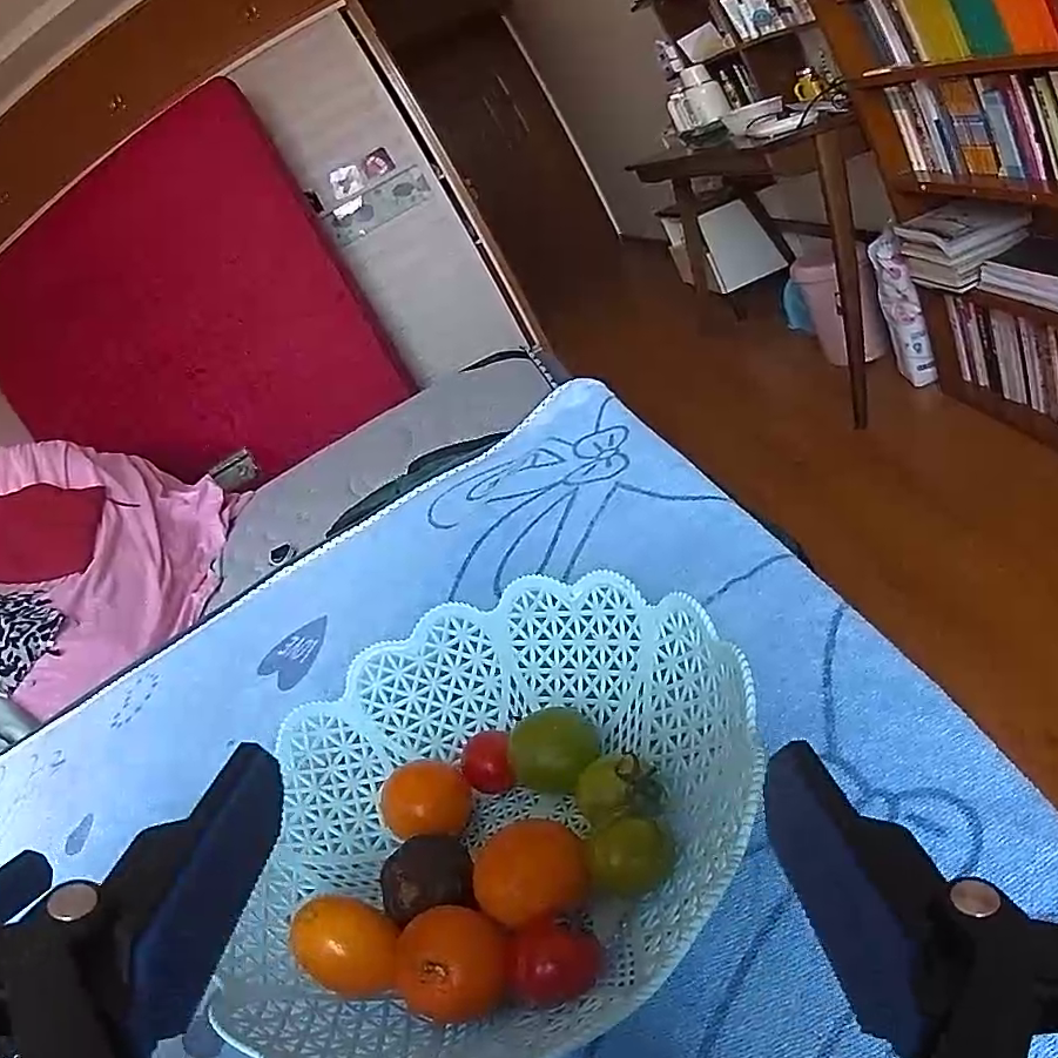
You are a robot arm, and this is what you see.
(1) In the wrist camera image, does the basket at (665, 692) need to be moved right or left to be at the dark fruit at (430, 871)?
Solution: Left.
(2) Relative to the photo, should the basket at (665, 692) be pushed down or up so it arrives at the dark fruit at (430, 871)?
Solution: Down.
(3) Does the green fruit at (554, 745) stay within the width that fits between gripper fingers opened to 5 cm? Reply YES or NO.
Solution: YES.
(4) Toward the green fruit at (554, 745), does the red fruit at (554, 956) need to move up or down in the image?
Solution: Up.
